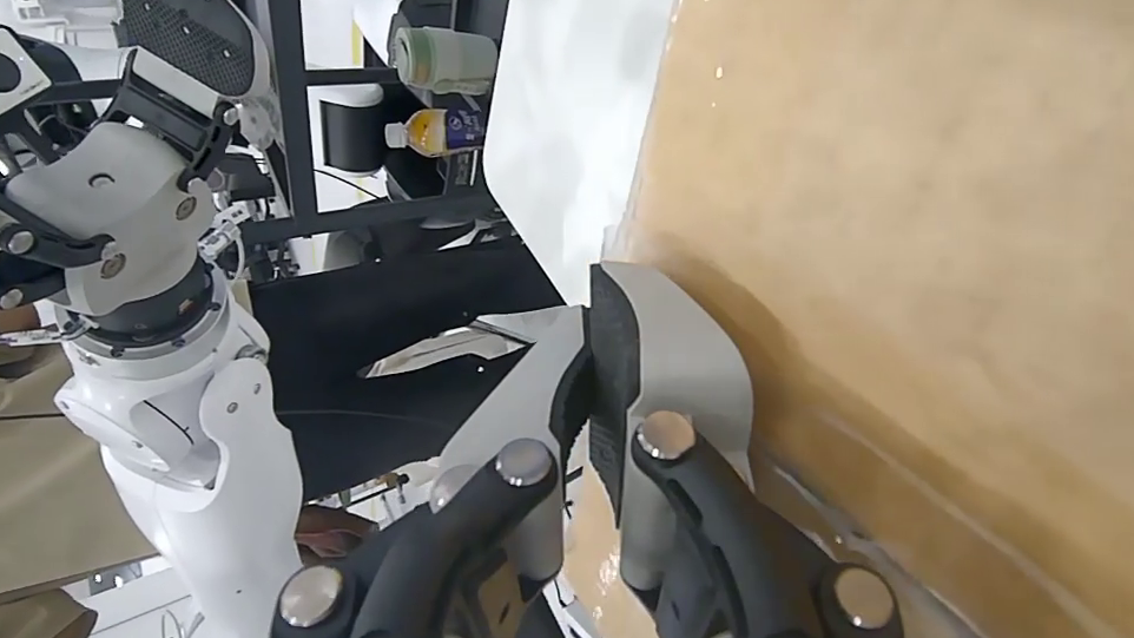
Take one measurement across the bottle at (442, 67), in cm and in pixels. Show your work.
Physical span ≈ 10.3 cm
Opposite edges: (440, 94), (445, 29)
Span in pixels = √((445 − 440)² + (94 − 29)²) = 65 px
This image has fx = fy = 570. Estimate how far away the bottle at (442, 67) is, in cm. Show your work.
Distance = focal length × physical span / span in pixels = 570 × 10.3 / 65 = 90.3 cm
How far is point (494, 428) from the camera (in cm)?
9.3
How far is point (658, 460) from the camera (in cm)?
8.0
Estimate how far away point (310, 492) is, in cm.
76.7
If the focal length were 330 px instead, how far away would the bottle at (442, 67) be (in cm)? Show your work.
Distance = focal length × physical span / span in pixels = 330 × 10.3 / 65 = 52.3 cm
